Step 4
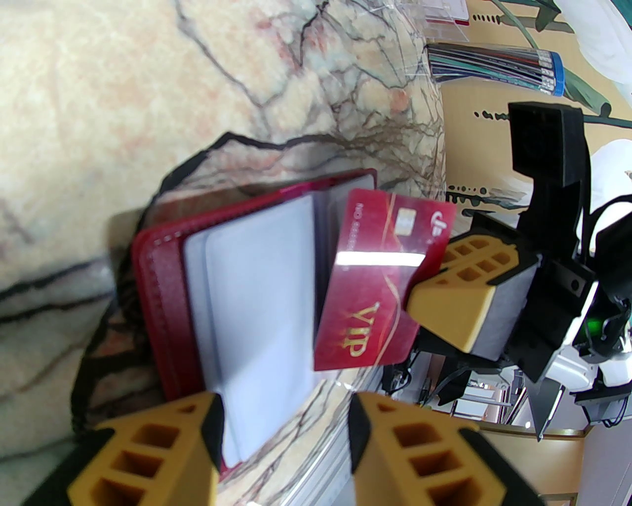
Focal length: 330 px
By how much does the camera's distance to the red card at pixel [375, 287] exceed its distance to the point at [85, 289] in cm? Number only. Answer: 7.0
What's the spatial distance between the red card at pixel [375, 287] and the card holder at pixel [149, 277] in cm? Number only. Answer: 9.4
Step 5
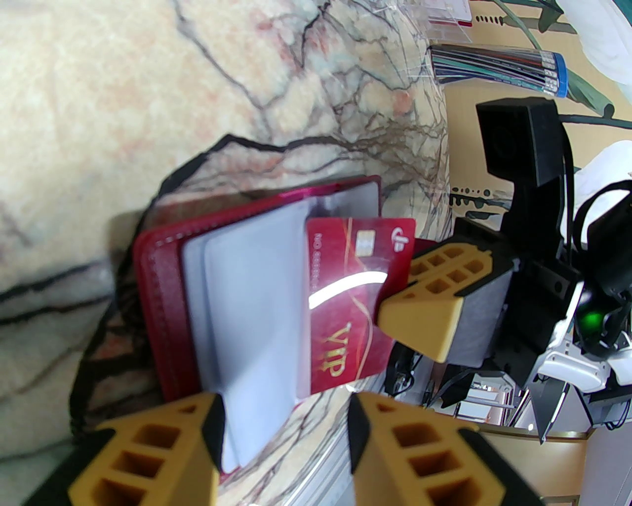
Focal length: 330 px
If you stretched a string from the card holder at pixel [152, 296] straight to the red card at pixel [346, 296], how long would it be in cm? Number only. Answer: 8.7
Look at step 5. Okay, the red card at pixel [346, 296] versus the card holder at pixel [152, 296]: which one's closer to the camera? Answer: card holder
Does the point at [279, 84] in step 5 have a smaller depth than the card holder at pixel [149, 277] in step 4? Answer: nope
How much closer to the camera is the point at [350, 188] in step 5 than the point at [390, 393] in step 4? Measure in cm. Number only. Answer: 16.5
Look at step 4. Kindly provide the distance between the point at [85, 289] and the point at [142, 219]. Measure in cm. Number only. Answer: 2.2
